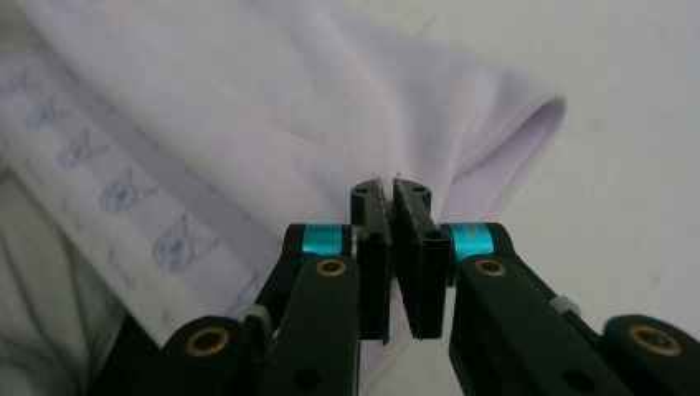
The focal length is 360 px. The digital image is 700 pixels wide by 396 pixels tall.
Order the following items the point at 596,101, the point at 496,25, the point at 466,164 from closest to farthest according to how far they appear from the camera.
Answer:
the point at 466,164 < the point at 596,101 < the point at 496,25

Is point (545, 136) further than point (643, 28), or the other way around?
point (643, 28)

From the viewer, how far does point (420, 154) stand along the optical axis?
0.176 m

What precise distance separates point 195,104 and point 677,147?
0.245 m

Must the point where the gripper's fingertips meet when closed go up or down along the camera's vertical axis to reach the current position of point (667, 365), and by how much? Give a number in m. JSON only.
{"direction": "down", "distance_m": 0.017}

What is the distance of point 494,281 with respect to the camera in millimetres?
66

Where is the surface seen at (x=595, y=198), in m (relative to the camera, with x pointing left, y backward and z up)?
(-0.113, -0.164, -0.001)

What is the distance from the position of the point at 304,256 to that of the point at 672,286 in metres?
0.149

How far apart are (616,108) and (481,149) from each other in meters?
0.087

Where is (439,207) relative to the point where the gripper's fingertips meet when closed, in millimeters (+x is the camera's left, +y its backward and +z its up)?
(-32, -48, 2)

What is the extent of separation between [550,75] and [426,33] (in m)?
0.086

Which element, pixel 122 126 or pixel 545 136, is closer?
pixel 545 136

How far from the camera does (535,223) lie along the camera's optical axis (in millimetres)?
160

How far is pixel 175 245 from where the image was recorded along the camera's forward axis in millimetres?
168

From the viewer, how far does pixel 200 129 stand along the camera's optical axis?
0.180 meters

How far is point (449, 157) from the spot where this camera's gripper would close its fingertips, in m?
0.074

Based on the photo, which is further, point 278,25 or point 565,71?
point 278,25

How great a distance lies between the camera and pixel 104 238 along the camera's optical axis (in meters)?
0.174

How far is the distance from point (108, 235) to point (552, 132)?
0.757ft

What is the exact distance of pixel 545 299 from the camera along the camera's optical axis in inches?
2.39

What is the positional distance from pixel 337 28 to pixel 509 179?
5.93 inches

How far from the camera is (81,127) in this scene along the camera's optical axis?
0.717 feet

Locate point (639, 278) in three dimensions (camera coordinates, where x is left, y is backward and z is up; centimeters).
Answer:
(-11.6, -14.2, -3.2)

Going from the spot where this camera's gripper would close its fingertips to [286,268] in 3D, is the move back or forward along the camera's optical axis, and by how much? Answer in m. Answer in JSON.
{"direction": "back", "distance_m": 0.033}

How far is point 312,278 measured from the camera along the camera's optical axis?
68 millimetres

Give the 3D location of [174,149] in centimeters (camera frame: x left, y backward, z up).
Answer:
(8.9, -18.1, 2.4)

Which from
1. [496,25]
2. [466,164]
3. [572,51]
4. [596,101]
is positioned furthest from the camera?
[496,25]
